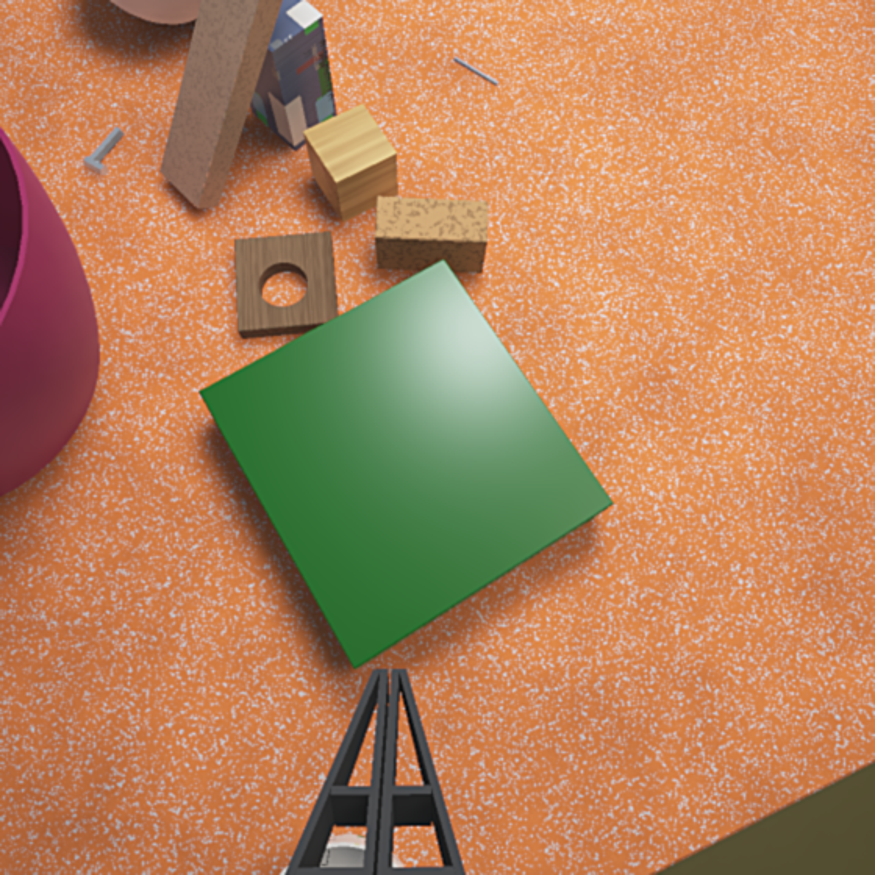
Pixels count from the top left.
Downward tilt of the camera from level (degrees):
73 deg
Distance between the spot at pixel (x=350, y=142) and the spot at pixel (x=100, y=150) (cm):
17.9 cm
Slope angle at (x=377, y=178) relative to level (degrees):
90 deg
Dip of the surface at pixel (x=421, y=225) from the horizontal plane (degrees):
0 deg
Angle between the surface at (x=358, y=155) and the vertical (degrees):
90 deg
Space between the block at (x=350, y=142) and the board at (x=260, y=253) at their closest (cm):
1.5 cm
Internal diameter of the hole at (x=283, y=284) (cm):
3.1 cm
